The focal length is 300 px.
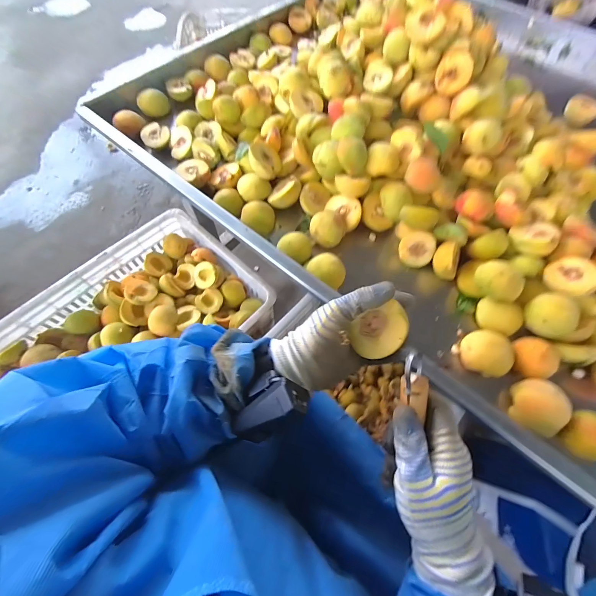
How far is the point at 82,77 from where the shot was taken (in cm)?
135.2

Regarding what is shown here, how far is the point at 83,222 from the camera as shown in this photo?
3.293 feet

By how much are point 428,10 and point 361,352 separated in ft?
2.050

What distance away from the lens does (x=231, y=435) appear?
270mm

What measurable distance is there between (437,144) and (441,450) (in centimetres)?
47.4

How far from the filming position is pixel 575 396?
0.435 m

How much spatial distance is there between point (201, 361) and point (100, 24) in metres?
1.975

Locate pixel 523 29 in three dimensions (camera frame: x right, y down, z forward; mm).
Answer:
(600, -715, 798)

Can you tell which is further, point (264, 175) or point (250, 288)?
point (250, 288)

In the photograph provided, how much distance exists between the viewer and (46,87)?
128.1cm

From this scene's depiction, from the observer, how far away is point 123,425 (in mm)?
242

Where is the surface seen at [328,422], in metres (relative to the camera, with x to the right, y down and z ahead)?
(0.040, 0.164, 0.395)

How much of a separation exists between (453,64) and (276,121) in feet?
1.077

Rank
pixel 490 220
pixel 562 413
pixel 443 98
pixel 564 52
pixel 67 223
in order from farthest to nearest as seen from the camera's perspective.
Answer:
pixel 67 223
pixel 564 52
pixel 443 98
pixel 490 220
pixel 562 413

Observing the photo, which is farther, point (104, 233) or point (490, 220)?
point (104, 233)

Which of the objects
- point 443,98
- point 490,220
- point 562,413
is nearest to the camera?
point 562,413

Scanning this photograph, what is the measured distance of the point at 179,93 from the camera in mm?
661

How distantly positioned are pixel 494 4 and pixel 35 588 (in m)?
1.317

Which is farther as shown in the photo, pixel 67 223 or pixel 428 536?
pixel 67 223

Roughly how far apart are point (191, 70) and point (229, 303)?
1.766 ft

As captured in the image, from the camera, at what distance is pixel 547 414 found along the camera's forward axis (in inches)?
15.26

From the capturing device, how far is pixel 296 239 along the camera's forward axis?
483mm

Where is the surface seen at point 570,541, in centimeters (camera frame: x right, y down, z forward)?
(38.5, 34.3, 42.3)
